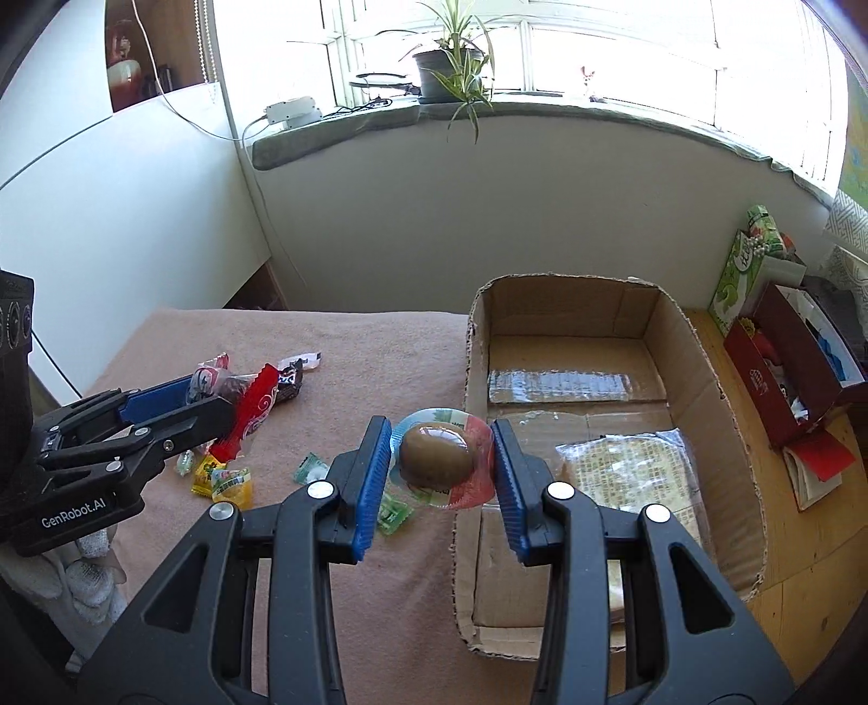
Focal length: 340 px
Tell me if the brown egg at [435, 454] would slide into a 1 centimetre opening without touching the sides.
no
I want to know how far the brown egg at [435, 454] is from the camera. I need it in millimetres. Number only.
103
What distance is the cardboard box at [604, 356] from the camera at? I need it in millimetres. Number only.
269
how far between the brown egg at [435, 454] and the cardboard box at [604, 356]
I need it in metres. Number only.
0.224
